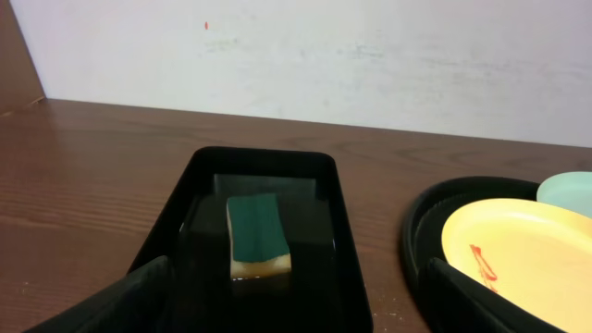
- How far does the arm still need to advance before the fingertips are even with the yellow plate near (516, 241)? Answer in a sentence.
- Measured along the approach axis, the fingertips are short of the yellow plate by 19.2 centimetres.
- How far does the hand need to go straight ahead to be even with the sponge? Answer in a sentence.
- Moving straight along its axis, the tool tip reaches the level of the sponge after 14.5 centimetres.
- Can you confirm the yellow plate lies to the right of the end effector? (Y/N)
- Y
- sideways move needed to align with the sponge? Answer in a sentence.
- Compared with the fingertips, the sponge sits off to the side by 3.5 centimetres to the left.
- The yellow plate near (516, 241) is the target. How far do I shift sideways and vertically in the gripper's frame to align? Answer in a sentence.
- To center the yellow plate near (516, 241) on the tool axis, the gripper moves 24.4 centimetres to the right and 15.0 centimetres down.
